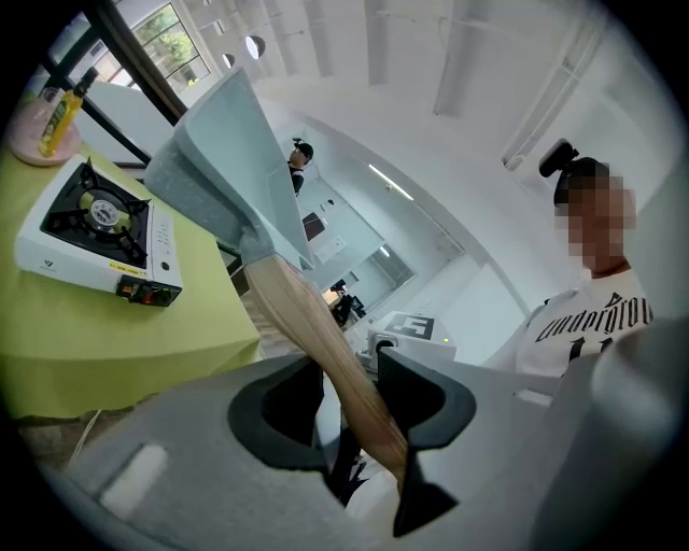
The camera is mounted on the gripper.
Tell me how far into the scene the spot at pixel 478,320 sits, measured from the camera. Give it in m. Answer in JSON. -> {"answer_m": 1.01}
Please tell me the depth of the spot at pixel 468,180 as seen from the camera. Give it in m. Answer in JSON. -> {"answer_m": 1.30}
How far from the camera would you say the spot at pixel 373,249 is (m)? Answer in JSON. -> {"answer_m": 3.45}
